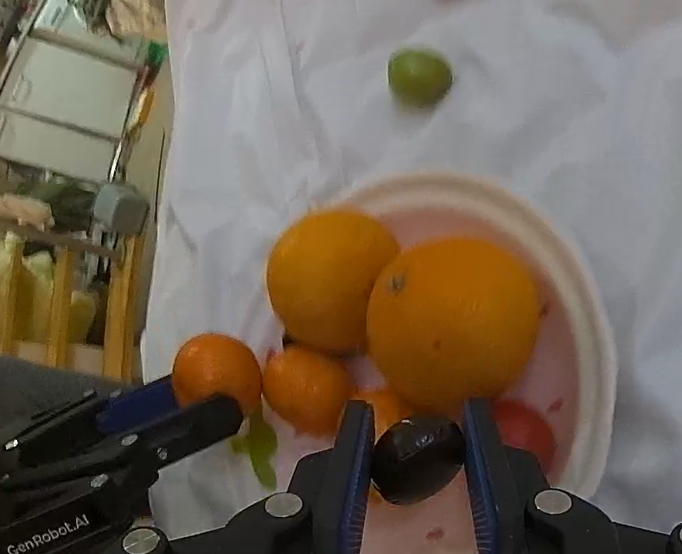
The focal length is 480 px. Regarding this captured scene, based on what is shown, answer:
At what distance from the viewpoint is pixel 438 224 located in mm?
206

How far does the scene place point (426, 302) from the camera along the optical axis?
5.95 inches

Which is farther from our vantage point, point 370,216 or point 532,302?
point 370,216

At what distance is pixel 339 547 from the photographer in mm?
71

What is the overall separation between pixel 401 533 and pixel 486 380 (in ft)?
0.28

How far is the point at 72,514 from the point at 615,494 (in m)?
0.17

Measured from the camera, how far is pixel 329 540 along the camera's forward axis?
0.239 feet

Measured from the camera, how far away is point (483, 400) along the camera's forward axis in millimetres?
113

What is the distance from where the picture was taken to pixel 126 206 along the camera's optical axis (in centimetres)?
183.5

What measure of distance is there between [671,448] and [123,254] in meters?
1.62

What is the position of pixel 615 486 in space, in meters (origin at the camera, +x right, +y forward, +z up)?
(0.082, 0.119, -0.065)

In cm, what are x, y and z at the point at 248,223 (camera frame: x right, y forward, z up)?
(-6.0, 30.1, 3.4)

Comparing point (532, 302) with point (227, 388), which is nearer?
point (532, 302)

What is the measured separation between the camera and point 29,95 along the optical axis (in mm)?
2024

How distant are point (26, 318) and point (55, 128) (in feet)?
3.79

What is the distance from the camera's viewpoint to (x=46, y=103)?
6.882 ft

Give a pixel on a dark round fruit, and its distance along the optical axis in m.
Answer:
[417, 463], 0.101 m

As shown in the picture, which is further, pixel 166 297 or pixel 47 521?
pixel 166 297
